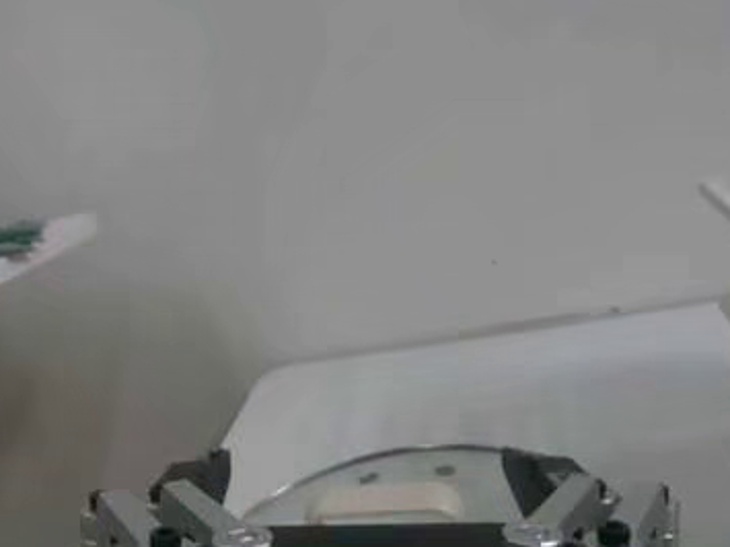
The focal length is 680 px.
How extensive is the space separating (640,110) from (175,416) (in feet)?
1.89

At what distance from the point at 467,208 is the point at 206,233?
0.27 m

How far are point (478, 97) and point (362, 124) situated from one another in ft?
0.35

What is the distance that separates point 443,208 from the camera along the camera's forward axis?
65.6 centimetres

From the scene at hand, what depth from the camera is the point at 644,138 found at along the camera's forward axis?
2.002 feet

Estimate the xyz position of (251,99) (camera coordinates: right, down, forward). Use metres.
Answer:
(-0.109, -0.165, 0.651)

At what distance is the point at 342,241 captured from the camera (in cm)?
68.1

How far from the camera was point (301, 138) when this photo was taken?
655 millimetres

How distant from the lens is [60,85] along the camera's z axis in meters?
0.67

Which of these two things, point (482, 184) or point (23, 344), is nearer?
point (482, 184)

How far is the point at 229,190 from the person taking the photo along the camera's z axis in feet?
2.23

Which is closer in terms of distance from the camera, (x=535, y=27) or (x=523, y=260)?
(x=535, y=27)

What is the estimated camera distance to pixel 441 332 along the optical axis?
27.36 inches

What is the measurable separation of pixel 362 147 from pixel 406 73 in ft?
0.25

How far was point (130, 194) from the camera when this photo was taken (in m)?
0.70

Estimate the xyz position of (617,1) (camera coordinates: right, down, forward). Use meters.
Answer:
(0.206, -0.222, 0.577)

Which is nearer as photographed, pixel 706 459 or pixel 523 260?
pixel 706 459

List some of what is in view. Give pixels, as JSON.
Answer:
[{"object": "cover", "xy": [389, 473]}]
